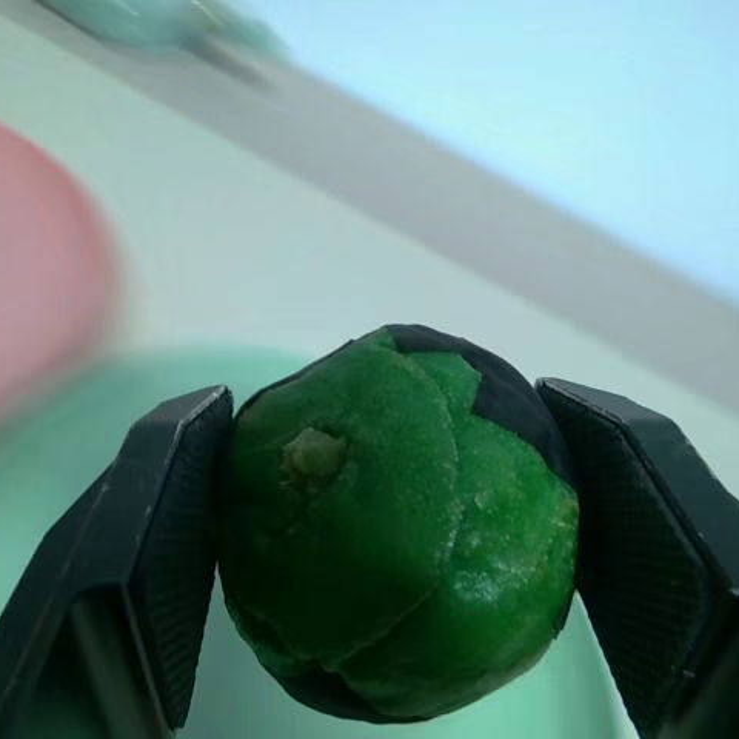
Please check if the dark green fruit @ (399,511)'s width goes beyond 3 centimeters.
Yes

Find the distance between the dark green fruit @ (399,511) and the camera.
Approx. 66 millimeters

